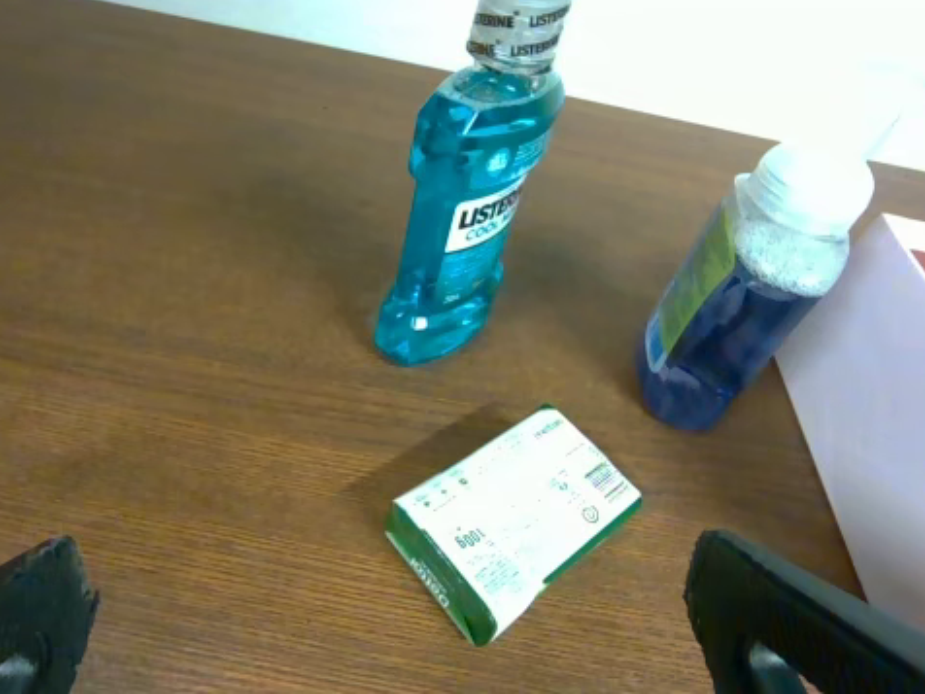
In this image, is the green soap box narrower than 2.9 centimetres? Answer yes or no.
no
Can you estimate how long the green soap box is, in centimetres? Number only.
8.8
